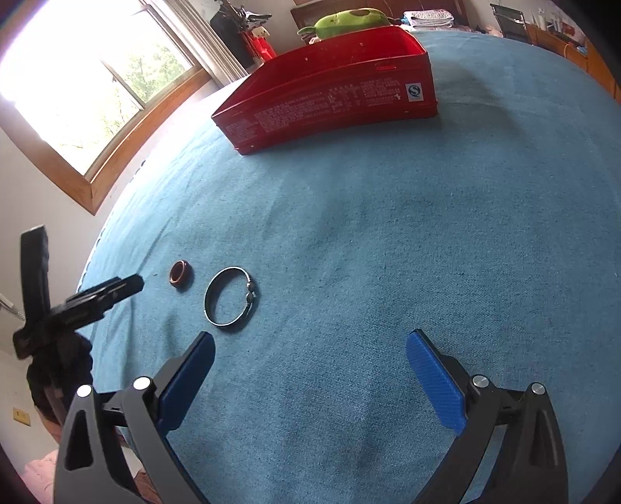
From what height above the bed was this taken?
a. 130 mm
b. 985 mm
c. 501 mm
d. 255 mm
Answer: a
